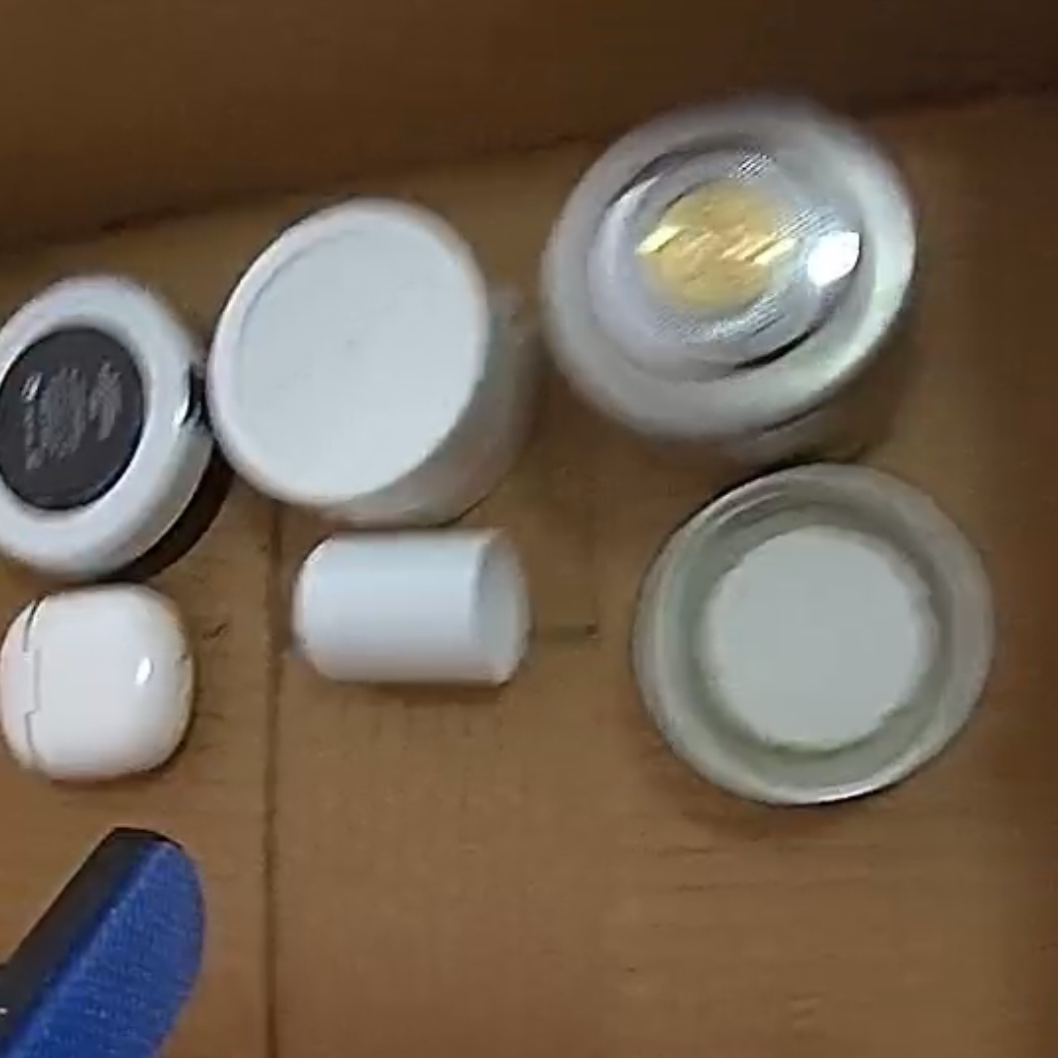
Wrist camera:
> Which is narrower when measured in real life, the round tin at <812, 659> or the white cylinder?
the white cylinder
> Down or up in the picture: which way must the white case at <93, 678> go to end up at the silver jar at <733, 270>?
up
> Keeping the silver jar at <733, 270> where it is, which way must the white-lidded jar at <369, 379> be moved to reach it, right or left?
right
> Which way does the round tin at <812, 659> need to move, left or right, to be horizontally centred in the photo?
left
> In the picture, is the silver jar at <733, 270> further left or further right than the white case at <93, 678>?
right
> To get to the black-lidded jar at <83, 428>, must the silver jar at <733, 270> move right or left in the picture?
left
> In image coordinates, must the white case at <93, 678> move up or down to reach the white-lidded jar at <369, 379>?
up
